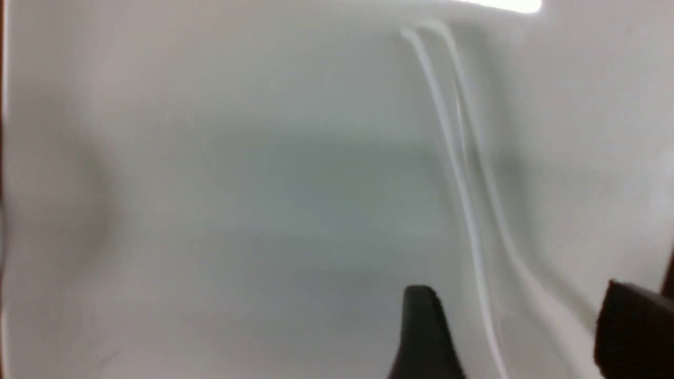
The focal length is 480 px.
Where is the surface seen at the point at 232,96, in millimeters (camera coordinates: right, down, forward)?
(-43, -38, 180)

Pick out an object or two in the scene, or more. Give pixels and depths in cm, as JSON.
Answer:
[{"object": "spoon", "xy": [463, 157], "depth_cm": 18.3}]

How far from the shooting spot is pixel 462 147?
0.599ft

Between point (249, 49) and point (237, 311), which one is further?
point (237, 311)

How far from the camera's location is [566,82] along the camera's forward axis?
6.91 inches

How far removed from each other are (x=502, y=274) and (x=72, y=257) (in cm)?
17.3

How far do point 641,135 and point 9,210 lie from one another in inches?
9.29

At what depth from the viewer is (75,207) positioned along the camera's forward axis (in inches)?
7.46

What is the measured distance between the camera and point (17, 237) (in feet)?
0.595

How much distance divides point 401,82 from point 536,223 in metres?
0.076

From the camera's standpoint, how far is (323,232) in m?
0.192

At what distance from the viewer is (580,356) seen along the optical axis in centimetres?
19.7

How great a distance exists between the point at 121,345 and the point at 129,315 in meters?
0.014

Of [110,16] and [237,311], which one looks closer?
[110,16]

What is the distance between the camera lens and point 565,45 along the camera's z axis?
0.173 metres

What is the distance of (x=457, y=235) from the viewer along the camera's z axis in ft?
0.624

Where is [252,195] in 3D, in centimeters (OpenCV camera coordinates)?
(-3.7, -0.1, 18.9)
